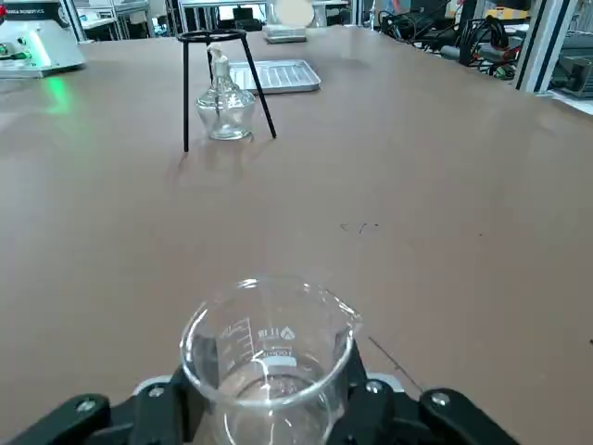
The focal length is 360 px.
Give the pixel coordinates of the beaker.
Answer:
(266, 350)

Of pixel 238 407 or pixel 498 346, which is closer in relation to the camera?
pixel 238 407

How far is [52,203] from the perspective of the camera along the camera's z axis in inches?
13.84

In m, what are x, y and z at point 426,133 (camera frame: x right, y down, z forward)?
(0.172, -0.121, 0.476)

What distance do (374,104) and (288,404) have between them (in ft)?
1.84

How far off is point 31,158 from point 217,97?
9.66 inches

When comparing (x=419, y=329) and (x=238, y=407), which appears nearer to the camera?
(x=238, y=407)

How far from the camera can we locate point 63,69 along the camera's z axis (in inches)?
36.08

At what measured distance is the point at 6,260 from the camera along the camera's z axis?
0.28m

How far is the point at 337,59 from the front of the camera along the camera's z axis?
93.1 cm

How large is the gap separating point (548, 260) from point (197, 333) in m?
0.25

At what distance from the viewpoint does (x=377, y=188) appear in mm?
355

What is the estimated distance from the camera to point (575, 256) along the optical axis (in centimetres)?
26.1

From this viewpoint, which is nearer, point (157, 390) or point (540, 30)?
point (157, 390)

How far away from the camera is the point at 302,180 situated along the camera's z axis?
0.37 metres

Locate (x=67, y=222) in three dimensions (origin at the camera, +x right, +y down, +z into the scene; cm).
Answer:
(-20.8, -0.2, 32.2)

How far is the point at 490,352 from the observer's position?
0.644ft

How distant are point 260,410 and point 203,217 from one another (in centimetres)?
23.2
